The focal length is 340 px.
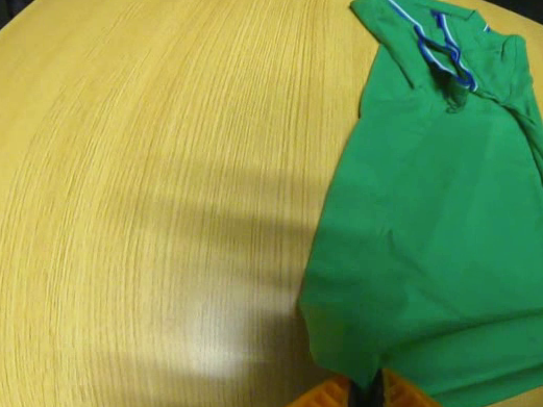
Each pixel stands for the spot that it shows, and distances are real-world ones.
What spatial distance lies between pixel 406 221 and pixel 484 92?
0.611 feet

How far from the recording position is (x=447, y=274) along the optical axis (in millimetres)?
193

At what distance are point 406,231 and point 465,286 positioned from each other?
60 mm

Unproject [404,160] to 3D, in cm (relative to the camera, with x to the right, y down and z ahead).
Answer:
(9.5, -3.7, 22.8)

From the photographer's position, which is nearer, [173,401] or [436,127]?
[173,401]

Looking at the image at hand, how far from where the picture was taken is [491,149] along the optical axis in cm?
23.6

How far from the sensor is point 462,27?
30.2 centimetres

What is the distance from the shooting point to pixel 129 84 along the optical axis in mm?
266

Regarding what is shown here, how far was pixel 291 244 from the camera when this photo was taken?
0.211 m

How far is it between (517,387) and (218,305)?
0.213m

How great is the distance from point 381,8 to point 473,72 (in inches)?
5.22

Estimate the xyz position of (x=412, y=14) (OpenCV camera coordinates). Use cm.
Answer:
(13.6, -25.7, 30.4)

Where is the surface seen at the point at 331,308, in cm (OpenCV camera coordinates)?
(3.3, 7.0, 18.4)

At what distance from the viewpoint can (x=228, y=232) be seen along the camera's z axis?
215 millimetres

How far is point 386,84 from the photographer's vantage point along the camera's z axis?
0.263 m

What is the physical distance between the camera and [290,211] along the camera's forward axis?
21.9 cm

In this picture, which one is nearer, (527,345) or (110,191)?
(527,345)

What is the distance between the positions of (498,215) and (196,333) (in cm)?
23.4

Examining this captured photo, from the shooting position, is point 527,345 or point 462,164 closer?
point 527,345

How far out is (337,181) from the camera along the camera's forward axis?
22.3 centimetres

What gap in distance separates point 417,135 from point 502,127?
10.1 cm
